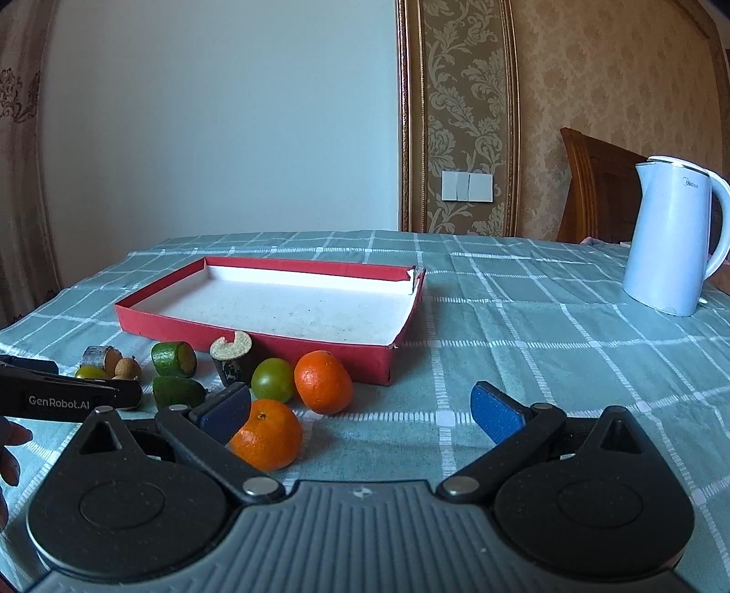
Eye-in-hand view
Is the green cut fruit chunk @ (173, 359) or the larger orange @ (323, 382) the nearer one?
the larger orange
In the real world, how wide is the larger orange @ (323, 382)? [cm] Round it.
about 3 centimetres
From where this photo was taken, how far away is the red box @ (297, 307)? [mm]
about 388 millimetres
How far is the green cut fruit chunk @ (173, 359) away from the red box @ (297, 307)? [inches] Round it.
about 7 inches
